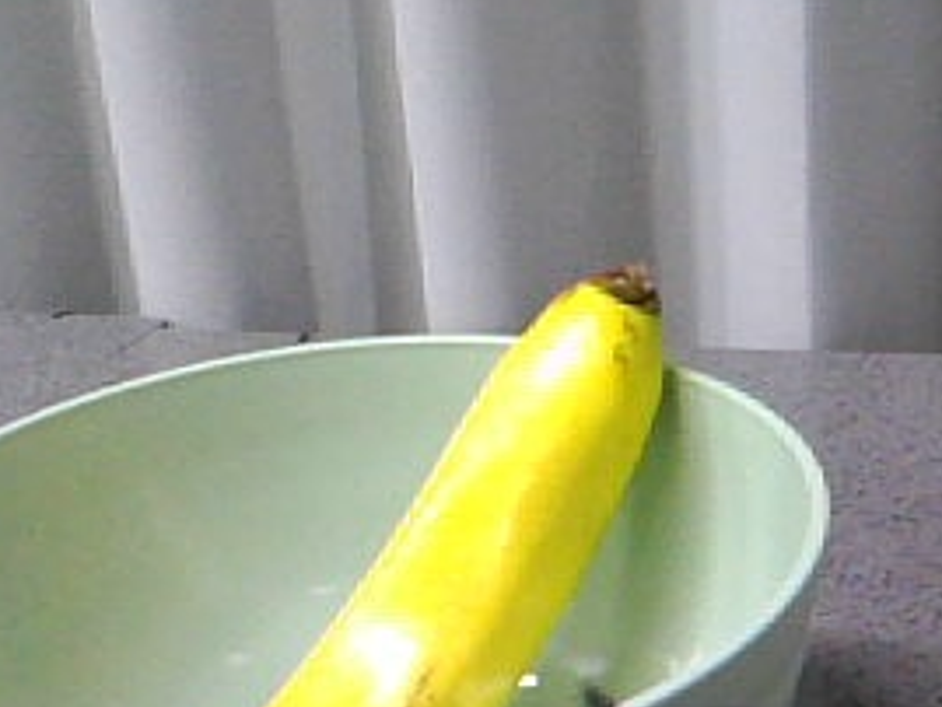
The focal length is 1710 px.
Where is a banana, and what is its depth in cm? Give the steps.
Pixel: (442, 624)
Edge pixels: (400, 519), (552, 630)
Apparent size = sqrt((552 - 400)**2 + (630 - 519)**2) = 188 px
Actual size ~ 4.1 cm
Distance = focal length * actual size / apparent size = 1710 * 4.1 / 188 = 37.3 cm
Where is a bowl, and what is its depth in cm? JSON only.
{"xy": [54, 617], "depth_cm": 38.6}
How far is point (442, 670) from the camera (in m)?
0.35
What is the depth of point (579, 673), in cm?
40.9
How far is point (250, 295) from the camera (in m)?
0.78
